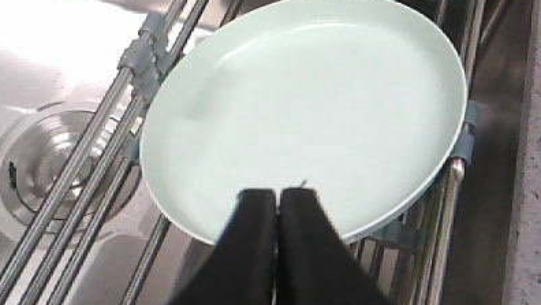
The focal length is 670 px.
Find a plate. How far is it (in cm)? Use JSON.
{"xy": [332, 93], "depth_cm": 39.4}
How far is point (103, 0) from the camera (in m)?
0.642
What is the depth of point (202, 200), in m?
0.359
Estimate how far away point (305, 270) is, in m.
0.087
